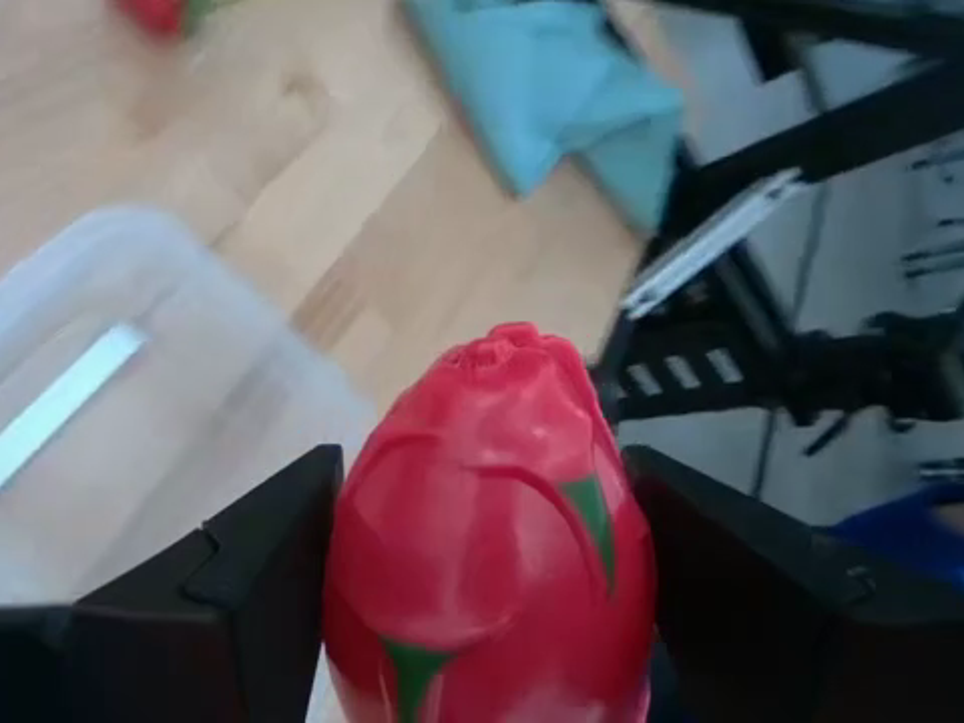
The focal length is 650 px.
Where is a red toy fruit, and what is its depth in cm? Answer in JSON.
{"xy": [491, 585], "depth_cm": 7.6}
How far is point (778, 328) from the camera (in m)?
0.606
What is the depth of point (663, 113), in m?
0.444
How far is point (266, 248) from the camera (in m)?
0.300
